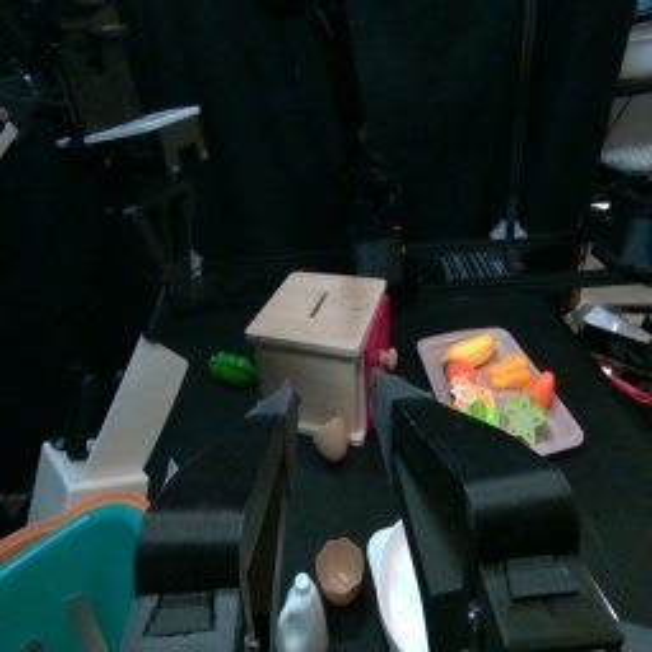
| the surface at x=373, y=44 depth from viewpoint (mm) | 786 |
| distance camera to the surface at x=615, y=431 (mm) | 478 |
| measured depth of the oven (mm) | No oven in view |
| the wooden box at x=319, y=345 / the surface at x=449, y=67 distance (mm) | 577 |
